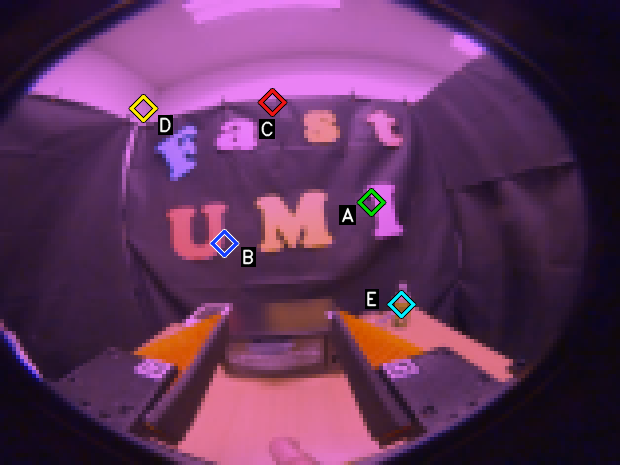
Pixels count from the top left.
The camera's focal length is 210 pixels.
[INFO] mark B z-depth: 99.2 centimetres.
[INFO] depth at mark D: 107.2 centimetres.
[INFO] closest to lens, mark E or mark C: Mark E.
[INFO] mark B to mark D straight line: 164.6 centimetres.
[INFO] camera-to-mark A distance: 111.5 centimetres.
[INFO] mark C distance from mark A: 104.4 centimetres.
